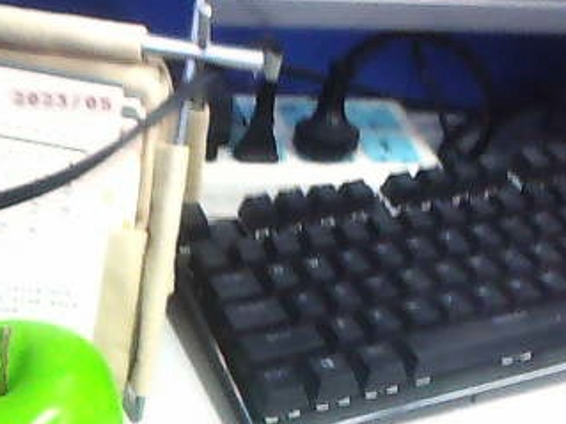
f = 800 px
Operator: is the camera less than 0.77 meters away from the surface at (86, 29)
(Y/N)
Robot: Y
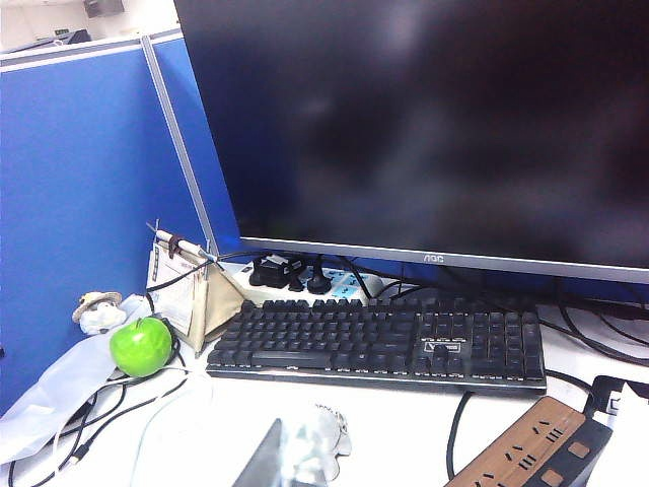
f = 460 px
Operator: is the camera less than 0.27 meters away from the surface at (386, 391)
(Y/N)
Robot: N
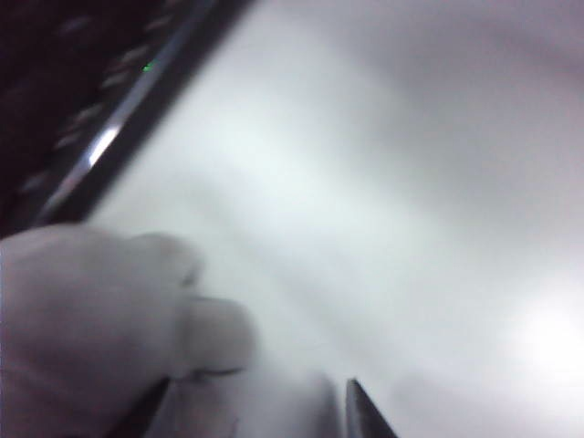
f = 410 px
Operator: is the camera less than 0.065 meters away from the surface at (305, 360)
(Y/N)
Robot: N
